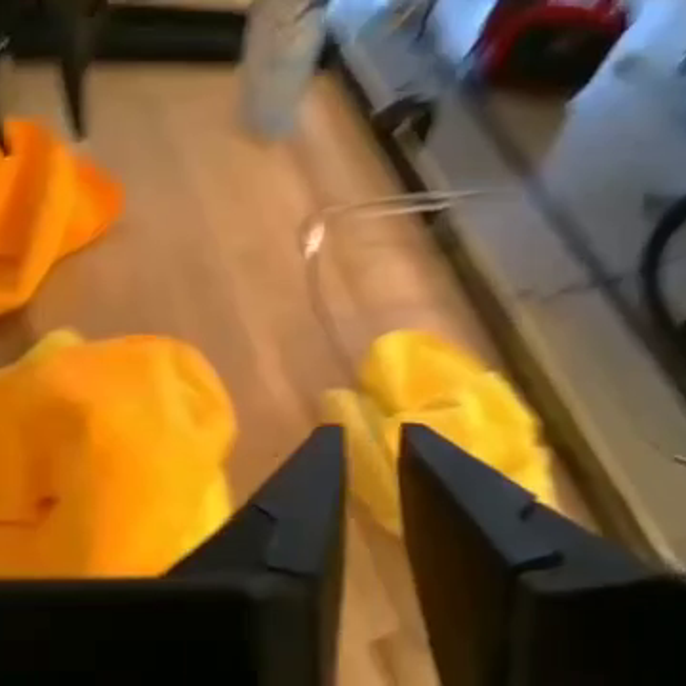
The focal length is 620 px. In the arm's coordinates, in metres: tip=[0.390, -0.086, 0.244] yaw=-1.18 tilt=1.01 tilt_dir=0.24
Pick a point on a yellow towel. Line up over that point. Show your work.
Yellow towel: at (429, 387)
Going straight down, the gripper lands at: (221, 672)
Offset right in the picture ≈ 0.115 m
Offset up in the picture ≈ 0.166 m
Picture right, in the arm's axes = (cos(yaw), sin(yaw)) = (cos(-1.18), sin(-1.18)) = (0.381, -0.925)
Picture up, in the arm's axes = (-sin(yaw), cos(yaw)) = (0.925, 0.381)
Move = offset right · picture right + offset up · picture up = 0.115 · (0.381, -0.925) + 0.166 · (0.925, 0.381) = (0.197, -0.043) m
New position = tip + move = (0.390, -0.086) + (0.197, -0.043) = (0.587, -0.129) m
Length of the move = √(0.197² + (-0.043)²) = 0.202 m
Lined up to begin with (within 0.02 m)? 0.202 ≥ 0.02, so no
